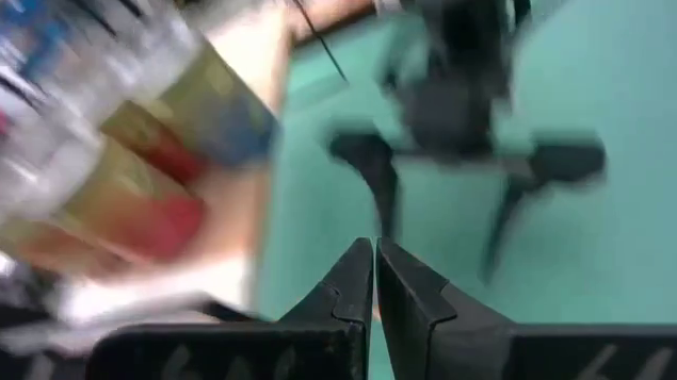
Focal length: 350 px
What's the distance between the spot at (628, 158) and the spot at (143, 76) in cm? about 39.3 centimeters
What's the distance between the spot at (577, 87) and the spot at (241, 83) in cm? about 33.1 centimeters
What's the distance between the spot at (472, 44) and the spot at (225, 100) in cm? about 16.7 centimeters
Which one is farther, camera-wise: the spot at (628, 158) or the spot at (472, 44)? the spot at (628, 158)
